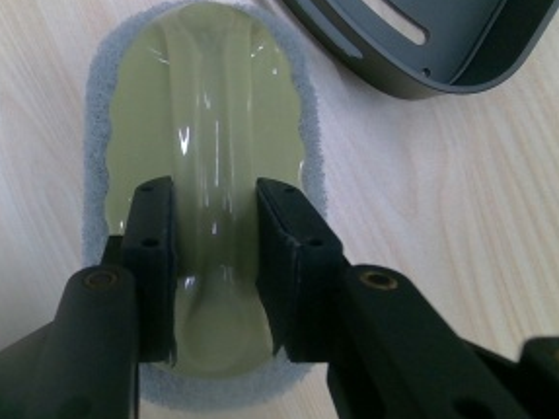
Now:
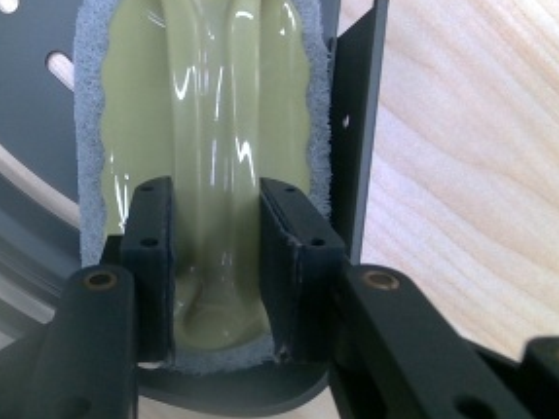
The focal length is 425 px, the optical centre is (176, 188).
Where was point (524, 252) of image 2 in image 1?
out of view
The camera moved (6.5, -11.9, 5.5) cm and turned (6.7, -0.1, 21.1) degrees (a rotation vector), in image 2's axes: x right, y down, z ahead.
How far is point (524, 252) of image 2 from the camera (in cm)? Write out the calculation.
Match in image 1: out of view, so can't triangulate
Estimated depth ≈ 16.0 cm
